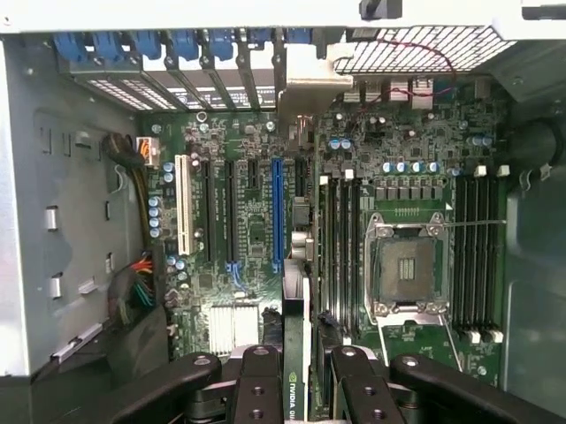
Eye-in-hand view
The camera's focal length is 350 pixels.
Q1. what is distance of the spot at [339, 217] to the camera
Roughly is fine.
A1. In camera coordinates, the spot at [339, 217] has a depth of 31 cm.

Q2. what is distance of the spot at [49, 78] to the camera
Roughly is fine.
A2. In camera coordinates, the spot at [49, 78] has a depth of 19 cm.

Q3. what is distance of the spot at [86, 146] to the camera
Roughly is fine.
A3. In camera coordinates, the spot at [86, 146] has a depth of 23 cm.

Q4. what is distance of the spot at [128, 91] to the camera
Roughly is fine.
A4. In camera coordinates, the spot at [128, 91] has a depth of 24 cm.

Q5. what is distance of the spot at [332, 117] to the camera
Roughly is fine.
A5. In camera coordinates, the spot at [332, 117] has a depth of 30 cm.

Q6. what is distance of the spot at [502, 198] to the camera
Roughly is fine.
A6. In camera coordinates, the spot at [502, 198] has a depth of 31 cm.

